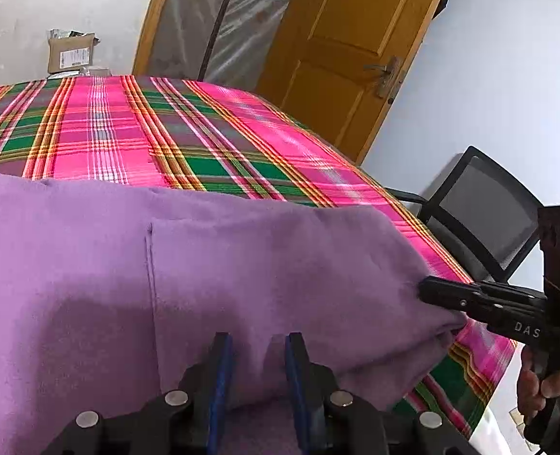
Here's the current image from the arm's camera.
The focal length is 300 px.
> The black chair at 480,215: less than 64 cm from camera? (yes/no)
No
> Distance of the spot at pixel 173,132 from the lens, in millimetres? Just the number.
334
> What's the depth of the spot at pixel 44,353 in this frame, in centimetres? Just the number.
8.0
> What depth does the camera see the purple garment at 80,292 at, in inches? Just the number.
4.1
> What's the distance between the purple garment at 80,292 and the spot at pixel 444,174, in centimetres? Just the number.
126.5
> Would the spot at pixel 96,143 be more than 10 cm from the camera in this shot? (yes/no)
Yes
